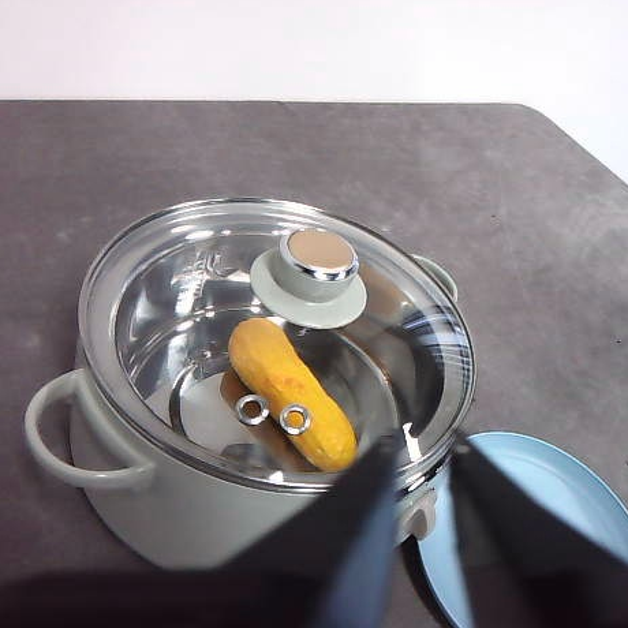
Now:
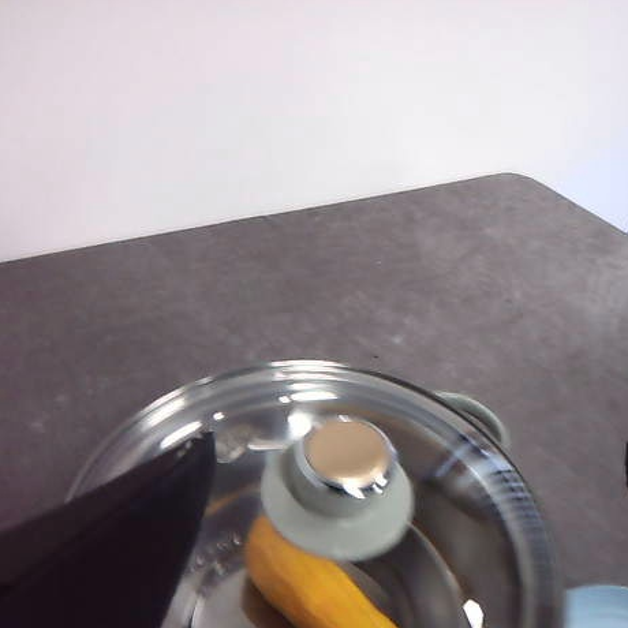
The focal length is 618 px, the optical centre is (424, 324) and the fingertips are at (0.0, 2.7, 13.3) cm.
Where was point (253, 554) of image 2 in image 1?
[236, 343]
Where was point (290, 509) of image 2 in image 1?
[271, 288]
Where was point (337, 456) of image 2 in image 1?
[312, 253]
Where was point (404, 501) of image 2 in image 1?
[360, 301]
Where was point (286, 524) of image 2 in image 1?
[266, 297]
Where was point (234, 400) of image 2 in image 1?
[238, 223]
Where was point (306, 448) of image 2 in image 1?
[289, 240]
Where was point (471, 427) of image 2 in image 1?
[427, 279]
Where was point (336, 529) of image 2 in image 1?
[303, 306]
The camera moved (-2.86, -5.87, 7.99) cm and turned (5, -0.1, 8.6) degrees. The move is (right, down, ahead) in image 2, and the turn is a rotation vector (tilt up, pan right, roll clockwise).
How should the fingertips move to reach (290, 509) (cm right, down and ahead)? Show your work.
In image 1: (271, 288)
Lens distortion: small
Corrected for the turn = (271, 288) rotated by (-5, 0.1, -8.6) degrees = (272, 365)
Parallax in y = 365 − 509 = -144 px
Pixels from centre = 365 − 324 = 41 px
Depth = (focal length × move down − pixels from centre × move ahead) ÷ parallax = (618 × (-5.87) − 41 × 7.99) ÷ (-144) = (-3627.66 − 327.59) ÷ (-144) = -3955.25 ÷ (-144) = 27.5 cm
Right of the camera = (x − centre x) × depth ÷ focal length = (290 − 424) × 27.5 ÷ 618 = -6.0 cm
Down from the camera = (y − centre y) × depth ÷ focal length = (509 − 324) × 27.5 ÷ 618 = 8.2 cm
From the fingertips = (right, down, depth) − fingertips = (-6.0, 8.2, 27.5) − (0.0, 2.7, 13.3) = (-6.0, 5.5, 14.2) cm
Would closing now pinch that exact spot? no
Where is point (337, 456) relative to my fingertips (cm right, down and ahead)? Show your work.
In image 1: (312, 253)
Lens distortion: small
Corrected for the turn = (312, 253) rotated by (-5, 0.1, -8.6) degrees = (308, 324)
Parallax in y = 324 − 456 = -132 px
Pixels from centre = 324 − 324 = 0 px
Depth = (focal length × move down − pixels from centre × move ahead) ÷ parallax = (618 × (-5.87) − 0 × 7.99) ÷ (-132) = (-3627.66 − 0) ÷ (-132) = -3627.66 ÷ (-132) = 27.5 cm
Right of the camera = (x − centre x) × depth ÷ focal length = (337 − 424) × 27.5 ÷ 618 = -3.9 cm
Down from the camera = (y − centre y) × depth ÷ focal length = (456 − 324) × 27.5 ÷ 618 = 5.9 cm
From the fingertips = (right, down, depth) − fingertips = (-3.9, 5.9, 27.5) − (0.0, 2.7, 13.3) = (-3.9, 3.2, 14.2) cm
Would closing now pinch that exact spot? no
